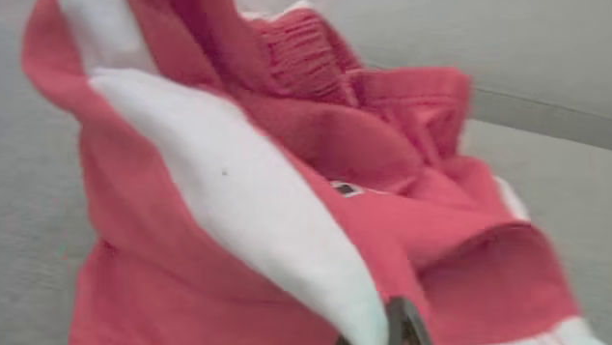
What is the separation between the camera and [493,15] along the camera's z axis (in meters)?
0.538

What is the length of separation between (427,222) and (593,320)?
81 millimetres

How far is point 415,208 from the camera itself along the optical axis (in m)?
0.150

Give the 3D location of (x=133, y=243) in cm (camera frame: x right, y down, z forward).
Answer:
(-4.8, 2.0, 14.0)

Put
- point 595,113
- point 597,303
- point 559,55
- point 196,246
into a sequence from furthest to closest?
point 559,55, point 595,113, point 597,303, point 196,246

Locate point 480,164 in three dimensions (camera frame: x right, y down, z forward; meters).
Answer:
(0.069, -0.004, 0.187)

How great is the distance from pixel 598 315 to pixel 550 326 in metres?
0.048

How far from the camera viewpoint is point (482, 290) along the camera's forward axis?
0.140m

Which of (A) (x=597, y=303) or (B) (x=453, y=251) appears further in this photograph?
(A) (x=597, y=303)

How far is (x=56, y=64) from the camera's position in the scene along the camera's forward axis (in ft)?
0.532

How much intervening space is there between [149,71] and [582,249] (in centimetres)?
18.0

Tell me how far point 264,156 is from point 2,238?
13.5cm

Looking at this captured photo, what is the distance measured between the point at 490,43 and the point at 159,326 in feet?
1.509

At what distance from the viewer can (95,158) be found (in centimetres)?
15.0

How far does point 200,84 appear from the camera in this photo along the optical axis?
0.164m

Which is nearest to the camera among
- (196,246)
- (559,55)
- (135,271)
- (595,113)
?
(196,246)

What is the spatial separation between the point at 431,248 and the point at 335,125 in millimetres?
65

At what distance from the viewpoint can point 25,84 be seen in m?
0.320

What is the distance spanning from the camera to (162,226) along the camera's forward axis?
122 mm

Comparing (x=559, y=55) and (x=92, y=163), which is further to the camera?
(x=559, y=55)

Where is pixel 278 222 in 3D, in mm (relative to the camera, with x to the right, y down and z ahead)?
(-6, 11, 106)

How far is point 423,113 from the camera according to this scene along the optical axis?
20.5cm

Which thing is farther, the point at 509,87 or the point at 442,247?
the point at 509,87
